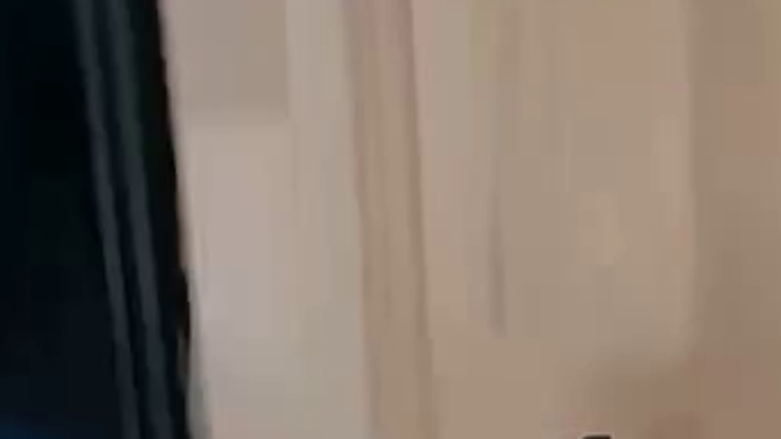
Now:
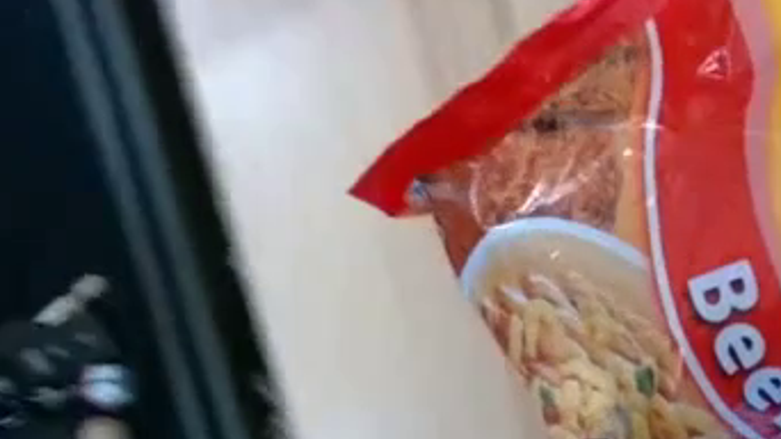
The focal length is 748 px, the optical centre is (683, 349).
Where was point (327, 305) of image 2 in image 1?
[307, 372]
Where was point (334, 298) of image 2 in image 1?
[313, 369]
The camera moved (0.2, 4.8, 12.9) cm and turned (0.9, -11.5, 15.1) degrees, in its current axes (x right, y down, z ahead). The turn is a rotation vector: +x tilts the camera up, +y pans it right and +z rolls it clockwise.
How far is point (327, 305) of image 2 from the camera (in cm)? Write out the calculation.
In image 1: (307, 372)
Lens distortion: small
Corrected for the turn = (307, 372) rotated by (-0.9, 11.5, -15.1) degrees = (497, 453)
Disparity in x = 497 − 327 = 170 px
Pixels from centre = 497 − 683 = -186 px
Depth = (focal length × move right − pixels from centre × move ahead) ÷ disparity = (748 × 0.2 − (-186) × 12.9) ÷ 170 = (149.6 − (-2399.4)) ÷ 170 = 2549 ÷ 170 = 15.0 cm
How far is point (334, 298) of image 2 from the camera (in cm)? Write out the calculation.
In image 1: (313, 369)
Lens distortion: small
Corrected for the turn = (313, 369) rotated by (-0.9, 11.5, -15.1) degrees = (501, 449)
Disparity in x = 501 − 334 = 167 px
Pixels from centre = 501 − 683 = -182 px
Depth = (focal length × move right − pixels from centre × move ahead) ÷ disparity = (748 × 0.2 − (-182) × 12.9) ÷ 167 = (149.6 − (-2347.8)) ÷ 167 = 2497.4 ÷ 167 = 15.0 cm
